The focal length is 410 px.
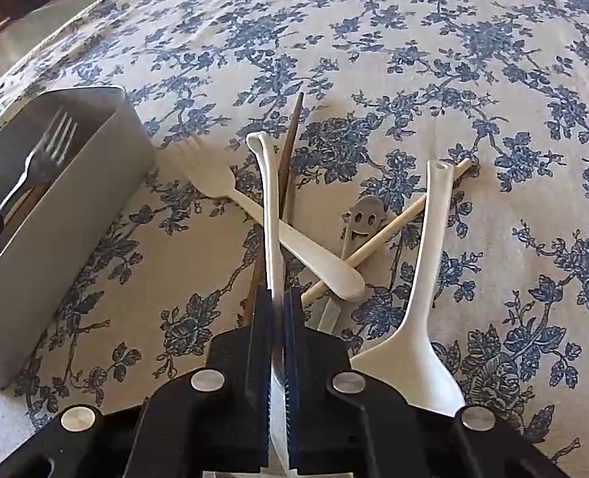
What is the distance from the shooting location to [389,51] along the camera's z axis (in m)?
0.31

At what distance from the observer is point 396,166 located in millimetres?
235

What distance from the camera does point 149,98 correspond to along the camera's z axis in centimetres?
33.7

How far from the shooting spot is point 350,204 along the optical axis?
224 mm

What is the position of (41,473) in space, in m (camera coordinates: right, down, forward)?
(-0.044, 0.043, 0.054)

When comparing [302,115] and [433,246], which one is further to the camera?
[302,115]

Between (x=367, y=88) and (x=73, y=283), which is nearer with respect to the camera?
(x=73, y=283)

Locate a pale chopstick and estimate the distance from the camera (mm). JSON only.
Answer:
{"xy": [394, 225], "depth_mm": 204}

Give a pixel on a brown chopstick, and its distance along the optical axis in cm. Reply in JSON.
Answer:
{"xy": [288, 143], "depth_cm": 25.1}

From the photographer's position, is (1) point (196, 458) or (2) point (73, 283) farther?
(2) point (73, 283)

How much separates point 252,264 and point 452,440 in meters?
0.15

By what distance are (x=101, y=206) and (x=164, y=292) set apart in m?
0.07

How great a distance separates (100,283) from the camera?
0.22 metres

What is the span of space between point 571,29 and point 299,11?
29.5cm

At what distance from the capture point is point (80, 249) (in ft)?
0.73

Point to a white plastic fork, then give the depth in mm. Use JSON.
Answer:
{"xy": [314, 261], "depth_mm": 191}

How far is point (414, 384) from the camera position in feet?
0.50

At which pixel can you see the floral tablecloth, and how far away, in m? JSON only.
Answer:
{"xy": [547, 122], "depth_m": 0.235}

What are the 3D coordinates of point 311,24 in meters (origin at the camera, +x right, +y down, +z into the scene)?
(0.019, -0.212, 0.371)

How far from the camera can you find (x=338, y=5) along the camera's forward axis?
0.39m

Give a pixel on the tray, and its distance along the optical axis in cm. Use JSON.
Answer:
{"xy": [63, 262], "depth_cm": 21.2}

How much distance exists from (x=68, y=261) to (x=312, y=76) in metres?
0.23
